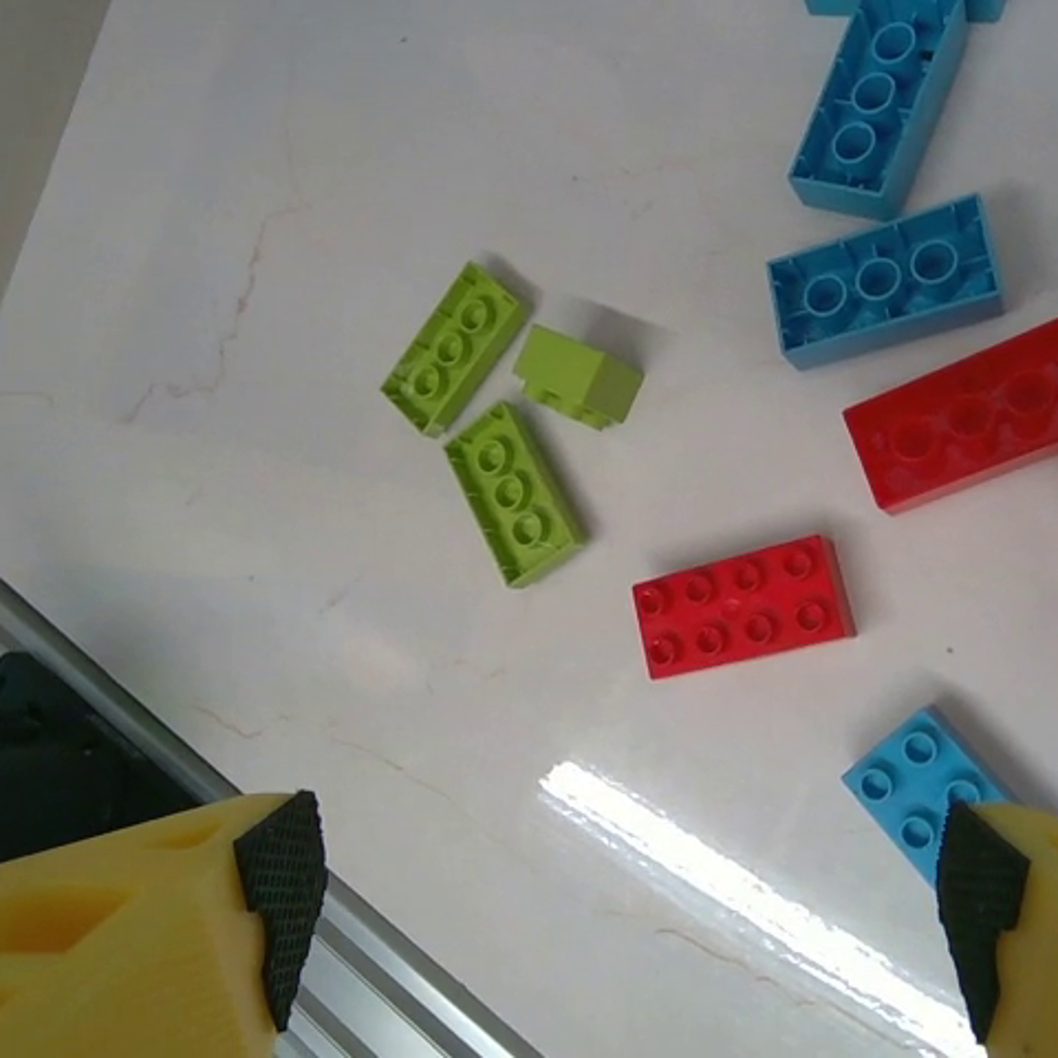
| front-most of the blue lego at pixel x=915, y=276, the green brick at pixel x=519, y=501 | The blue lego |
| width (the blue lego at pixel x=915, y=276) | 34 mm |
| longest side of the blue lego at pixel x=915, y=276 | 63 mm |
